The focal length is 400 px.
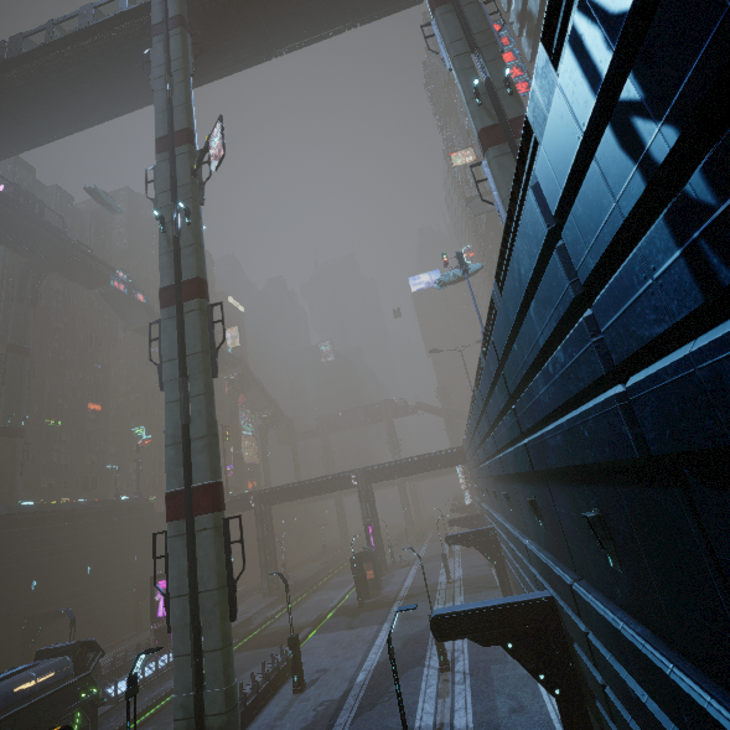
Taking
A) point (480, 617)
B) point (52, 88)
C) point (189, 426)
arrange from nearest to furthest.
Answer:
point (480, 617) → point (189, 426) → point (52, 88)

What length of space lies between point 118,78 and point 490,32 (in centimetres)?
2747

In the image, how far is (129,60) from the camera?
28812 millimetres

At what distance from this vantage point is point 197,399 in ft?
53.2

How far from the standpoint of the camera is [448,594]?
32.2 meters

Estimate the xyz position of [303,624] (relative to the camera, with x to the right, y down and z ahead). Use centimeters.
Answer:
(-569, 2394, 3674)

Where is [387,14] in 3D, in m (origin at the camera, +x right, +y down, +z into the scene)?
(1.70, -26.28, 29.68)

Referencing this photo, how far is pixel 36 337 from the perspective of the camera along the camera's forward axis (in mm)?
52647

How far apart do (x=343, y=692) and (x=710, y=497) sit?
22.0 m

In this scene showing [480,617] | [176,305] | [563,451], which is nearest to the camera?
[563,451]

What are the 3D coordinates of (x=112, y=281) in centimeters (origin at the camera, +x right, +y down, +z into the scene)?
(-3149, -1033, 4994)

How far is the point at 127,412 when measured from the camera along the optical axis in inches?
2719

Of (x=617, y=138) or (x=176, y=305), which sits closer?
(x=617, y=138)

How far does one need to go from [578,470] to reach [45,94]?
138ft

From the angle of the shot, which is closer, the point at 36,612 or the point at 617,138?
the point at 617,138

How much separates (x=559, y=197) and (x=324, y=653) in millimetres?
29062

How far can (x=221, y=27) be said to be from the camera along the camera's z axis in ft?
91.7

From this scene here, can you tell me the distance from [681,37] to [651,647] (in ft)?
21.9

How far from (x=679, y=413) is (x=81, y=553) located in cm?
5103

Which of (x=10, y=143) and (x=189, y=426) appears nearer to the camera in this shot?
(x=189, y=426)

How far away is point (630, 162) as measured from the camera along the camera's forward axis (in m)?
2.99

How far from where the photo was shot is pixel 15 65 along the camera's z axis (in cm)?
2852

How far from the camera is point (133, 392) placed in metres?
69.9
